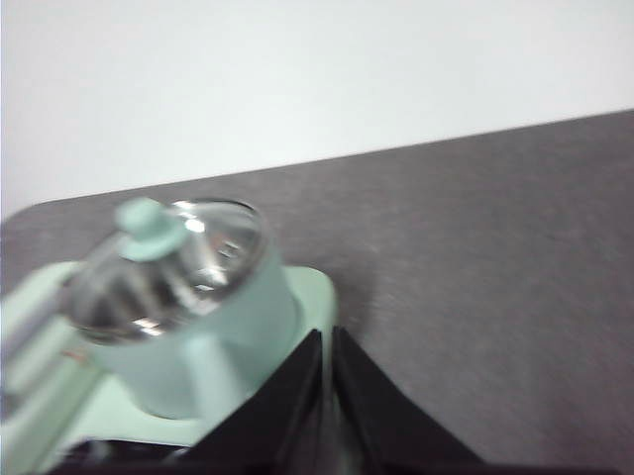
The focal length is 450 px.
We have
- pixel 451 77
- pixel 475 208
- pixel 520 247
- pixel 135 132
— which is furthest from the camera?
pixel 135 132

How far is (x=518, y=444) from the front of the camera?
0.300m

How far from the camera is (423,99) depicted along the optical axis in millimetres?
694

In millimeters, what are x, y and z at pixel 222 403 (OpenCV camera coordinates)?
(-55, 90, 241)

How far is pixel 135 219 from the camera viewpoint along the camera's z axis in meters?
0.306

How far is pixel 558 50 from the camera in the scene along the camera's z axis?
618mm

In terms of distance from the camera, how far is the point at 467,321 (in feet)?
1.309

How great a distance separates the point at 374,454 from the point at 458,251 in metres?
0.434

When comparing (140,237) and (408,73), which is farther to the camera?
(408,73)

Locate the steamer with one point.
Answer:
(189,302)

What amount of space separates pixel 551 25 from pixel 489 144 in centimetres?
17.2

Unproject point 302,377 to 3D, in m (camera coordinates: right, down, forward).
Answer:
(-0.005, 0.029, 0.093)

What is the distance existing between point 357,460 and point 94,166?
38.02 inches

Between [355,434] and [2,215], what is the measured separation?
122.2 centimetres

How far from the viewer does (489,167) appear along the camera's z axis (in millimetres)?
608

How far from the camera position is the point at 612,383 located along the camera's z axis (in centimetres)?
31.7

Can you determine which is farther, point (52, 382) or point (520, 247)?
point (520, 247)

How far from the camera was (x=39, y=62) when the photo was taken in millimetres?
797
